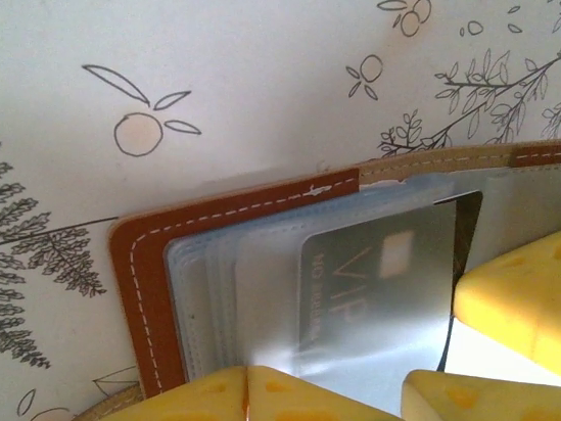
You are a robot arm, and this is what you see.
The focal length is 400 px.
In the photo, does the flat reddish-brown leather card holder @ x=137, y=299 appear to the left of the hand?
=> yes
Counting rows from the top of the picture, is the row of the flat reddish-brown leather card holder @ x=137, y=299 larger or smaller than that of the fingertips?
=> smaller
